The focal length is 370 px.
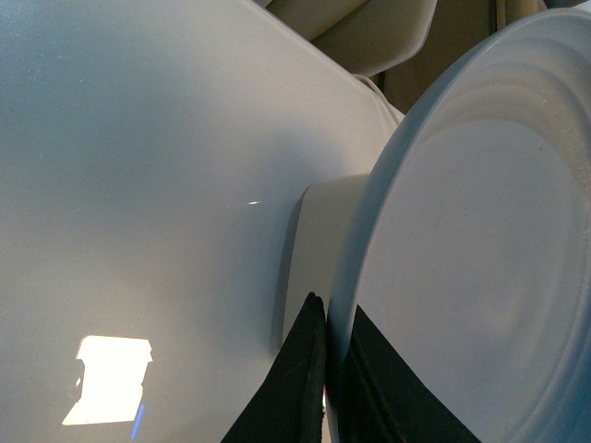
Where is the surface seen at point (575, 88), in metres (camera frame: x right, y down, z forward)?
(0.111, -0.055, 0.145)

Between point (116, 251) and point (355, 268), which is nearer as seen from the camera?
point (355, 268)

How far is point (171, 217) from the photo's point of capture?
0.382 meters

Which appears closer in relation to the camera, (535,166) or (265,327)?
(535,166)

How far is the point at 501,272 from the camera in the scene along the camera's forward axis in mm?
152

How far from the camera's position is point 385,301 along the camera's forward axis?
0.389 ft

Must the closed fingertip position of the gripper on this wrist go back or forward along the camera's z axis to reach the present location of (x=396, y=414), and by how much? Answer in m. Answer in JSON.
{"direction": "back", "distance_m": 0.038}

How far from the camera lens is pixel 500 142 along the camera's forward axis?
140 mm

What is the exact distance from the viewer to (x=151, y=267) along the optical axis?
365 millimetres

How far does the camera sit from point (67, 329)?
1.031ft

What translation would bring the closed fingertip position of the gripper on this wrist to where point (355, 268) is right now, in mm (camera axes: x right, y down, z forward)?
(4, -13, -24)

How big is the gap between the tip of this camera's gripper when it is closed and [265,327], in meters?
0.356

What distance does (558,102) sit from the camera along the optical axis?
14.7 cm

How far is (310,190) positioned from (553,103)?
32.3 centimetres

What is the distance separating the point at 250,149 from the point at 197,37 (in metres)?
0.139

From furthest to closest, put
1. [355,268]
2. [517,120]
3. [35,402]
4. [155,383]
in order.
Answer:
[155,383], [35,402], [517,120], [355,268]

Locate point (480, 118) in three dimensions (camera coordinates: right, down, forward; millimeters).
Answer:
(67, -39, 132)

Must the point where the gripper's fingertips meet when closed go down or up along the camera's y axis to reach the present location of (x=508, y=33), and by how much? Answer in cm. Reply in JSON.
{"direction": "up", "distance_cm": 7.7}

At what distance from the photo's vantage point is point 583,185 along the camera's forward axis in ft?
0.573

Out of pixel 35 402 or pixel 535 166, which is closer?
pixel 535 166

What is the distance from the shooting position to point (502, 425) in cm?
16.7

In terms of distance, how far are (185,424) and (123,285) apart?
0.156 metres

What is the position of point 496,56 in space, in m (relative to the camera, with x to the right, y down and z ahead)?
(0.064, -0.054, 0.115)

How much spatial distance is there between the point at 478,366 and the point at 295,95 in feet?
1.421

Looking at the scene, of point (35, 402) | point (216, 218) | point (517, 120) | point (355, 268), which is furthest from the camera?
point (216, 218)

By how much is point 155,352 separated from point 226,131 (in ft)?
0.829

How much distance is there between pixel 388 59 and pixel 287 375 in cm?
72.2
